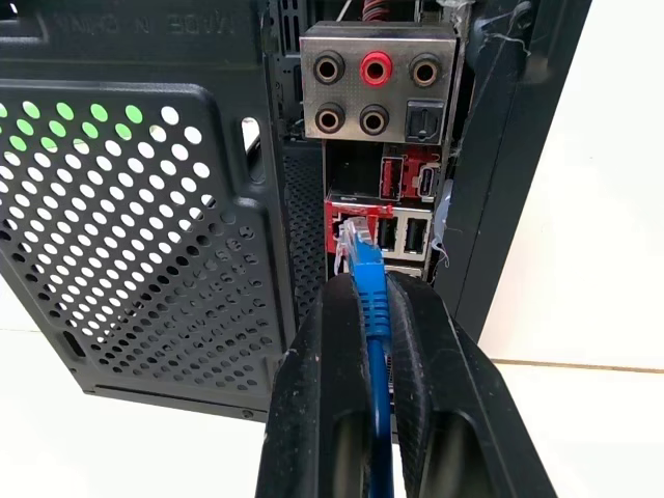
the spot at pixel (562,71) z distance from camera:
8.8 centimetres
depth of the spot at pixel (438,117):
10.3 centimetres
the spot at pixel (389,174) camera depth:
11.8 centimetres
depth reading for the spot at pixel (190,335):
17.2 centimetres
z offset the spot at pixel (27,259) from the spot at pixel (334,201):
2.9 centimetres
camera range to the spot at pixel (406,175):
11.7 centimetres
